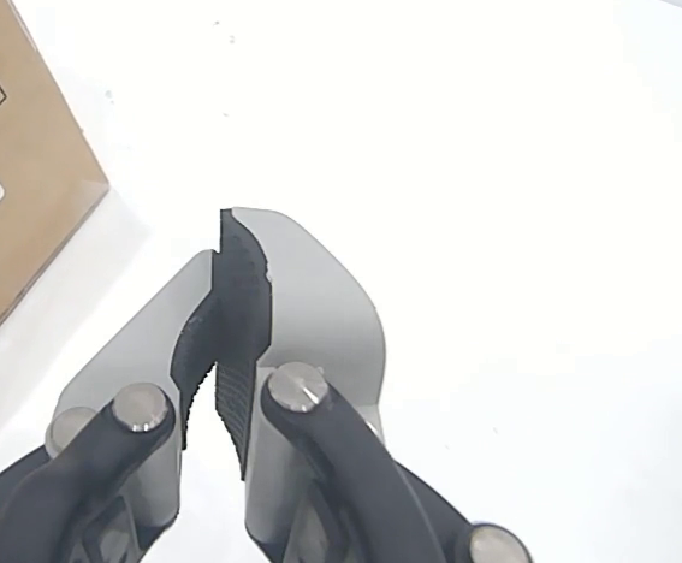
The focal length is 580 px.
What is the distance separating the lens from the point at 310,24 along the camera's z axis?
15.28 inches

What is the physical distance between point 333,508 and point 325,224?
25.5 centimetres

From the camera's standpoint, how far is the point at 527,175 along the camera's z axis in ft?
1.124

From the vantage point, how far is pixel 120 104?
359 millimetres

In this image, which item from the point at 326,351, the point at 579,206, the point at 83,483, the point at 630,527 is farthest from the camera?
the point at 579,206

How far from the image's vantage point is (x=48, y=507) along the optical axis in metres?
0.067

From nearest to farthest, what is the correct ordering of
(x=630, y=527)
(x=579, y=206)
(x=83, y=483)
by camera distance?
(x=83, y=483) < (x=630, y=527) < (x=579, y=206)

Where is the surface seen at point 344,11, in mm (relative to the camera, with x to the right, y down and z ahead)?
(0, -183, 393)

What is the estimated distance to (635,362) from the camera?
0.989ft

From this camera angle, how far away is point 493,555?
0.075m

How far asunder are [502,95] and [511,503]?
0.754 ft

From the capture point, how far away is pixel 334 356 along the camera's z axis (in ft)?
0.337

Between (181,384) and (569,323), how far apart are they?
251mm

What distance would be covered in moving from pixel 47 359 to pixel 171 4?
0.887 ft

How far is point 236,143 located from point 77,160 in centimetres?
9.6

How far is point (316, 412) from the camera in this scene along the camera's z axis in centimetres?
8.7

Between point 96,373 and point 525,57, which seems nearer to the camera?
point 96,373

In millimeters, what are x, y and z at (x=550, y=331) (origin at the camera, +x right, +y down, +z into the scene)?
(99, 25, 306)

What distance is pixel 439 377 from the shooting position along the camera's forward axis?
294mm

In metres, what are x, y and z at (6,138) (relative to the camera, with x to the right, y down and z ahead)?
(-0.158, -0.066, 0.245)

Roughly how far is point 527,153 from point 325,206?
0.394 feet

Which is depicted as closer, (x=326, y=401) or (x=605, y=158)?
(x=326, y=401)
